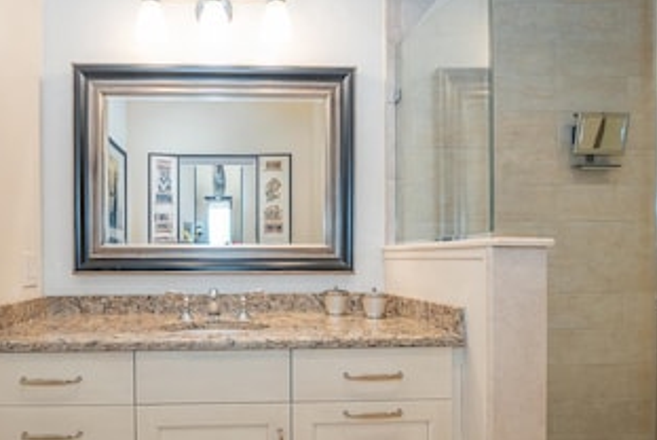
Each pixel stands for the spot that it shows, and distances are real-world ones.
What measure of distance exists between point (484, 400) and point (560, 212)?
1.21 m

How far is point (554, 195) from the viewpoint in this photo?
2.45m

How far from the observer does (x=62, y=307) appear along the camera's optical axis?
1940mm

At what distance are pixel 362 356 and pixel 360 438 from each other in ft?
0.79

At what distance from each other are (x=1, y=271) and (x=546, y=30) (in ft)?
7.76

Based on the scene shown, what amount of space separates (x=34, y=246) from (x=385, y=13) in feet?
5.66

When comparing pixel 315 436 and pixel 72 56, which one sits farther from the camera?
pixel 72 56

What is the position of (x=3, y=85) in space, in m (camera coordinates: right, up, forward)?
(-1.10, 0.45, 1.63)

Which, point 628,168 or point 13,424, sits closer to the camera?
point 13,424

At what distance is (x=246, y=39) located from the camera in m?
2.21

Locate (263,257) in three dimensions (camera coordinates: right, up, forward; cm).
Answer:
(-29, -16, 215)

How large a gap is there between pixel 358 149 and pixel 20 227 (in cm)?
138

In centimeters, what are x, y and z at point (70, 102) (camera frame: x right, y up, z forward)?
(-107, 48, 204)

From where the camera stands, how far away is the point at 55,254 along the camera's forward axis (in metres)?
1.97

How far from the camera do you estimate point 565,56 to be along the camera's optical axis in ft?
8.18

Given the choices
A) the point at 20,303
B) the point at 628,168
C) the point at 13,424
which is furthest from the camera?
the point at 628,168

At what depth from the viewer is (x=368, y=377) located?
1.54m

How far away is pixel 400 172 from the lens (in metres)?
2.31

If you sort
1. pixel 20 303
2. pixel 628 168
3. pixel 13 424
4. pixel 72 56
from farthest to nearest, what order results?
1. pixel 628 168
2. pixel 72 56
3. pixel 20 303
4. pixel 13 424

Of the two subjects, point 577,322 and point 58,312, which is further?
point 577,322

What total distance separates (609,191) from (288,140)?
4.45ft

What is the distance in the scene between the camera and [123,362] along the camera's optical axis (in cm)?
139

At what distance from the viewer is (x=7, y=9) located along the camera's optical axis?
169 cm
